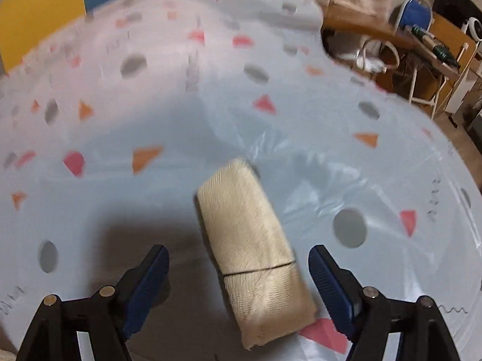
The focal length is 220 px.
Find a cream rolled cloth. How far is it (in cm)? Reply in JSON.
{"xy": [253, 244], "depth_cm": 11.6}
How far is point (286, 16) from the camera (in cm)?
35.3
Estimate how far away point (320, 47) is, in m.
0.398
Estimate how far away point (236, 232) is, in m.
0.119
